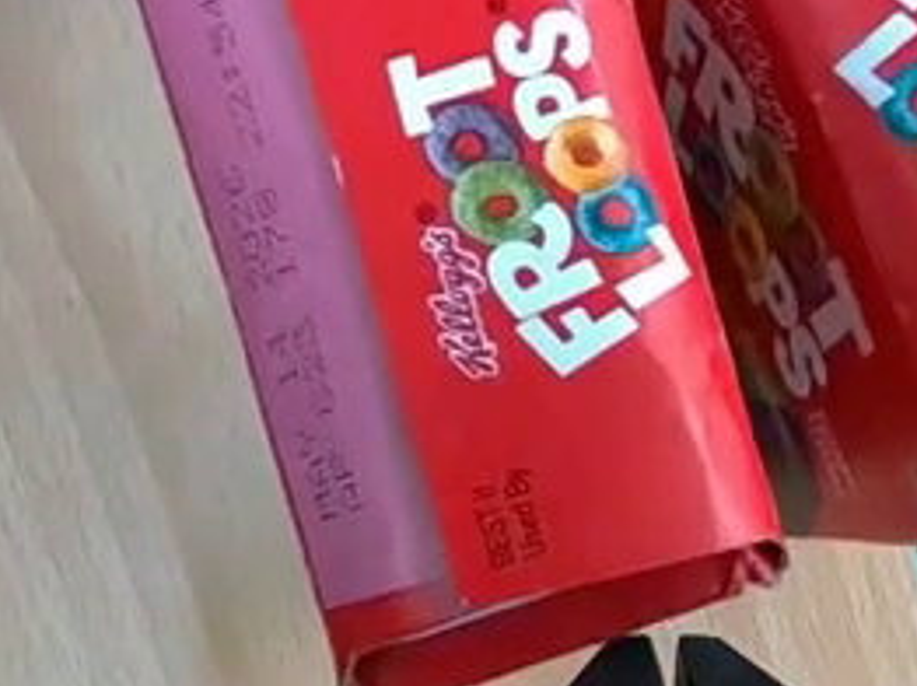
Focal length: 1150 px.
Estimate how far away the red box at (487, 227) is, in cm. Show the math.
Physical span ≈ 3.9 cm
Opposite edges: (232, 304), (678, 171)
Apparent span = sqrt((678 - 232)^2 + (304 - 171)^2) = 465 px
Depth = focal length * physical span / apparent span = 1150 * 3.9 / 465 = 9.6 cm
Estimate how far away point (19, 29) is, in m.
0.206
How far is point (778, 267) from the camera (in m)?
0.122
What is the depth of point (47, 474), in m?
0.205
